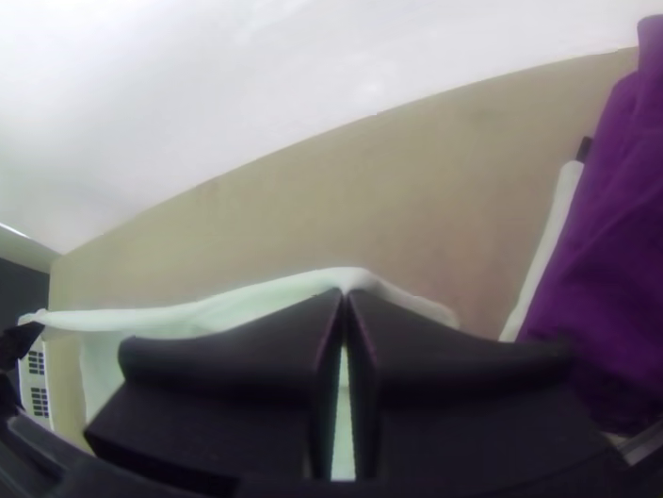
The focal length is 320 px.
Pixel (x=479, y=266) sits 22 centimetres from the camera.
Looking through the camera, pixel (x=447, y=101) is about 26 centimetres away.
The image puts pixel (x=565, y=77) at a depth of 21 centimetres.
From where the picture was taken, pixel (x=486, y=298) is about 21 centimetres away.
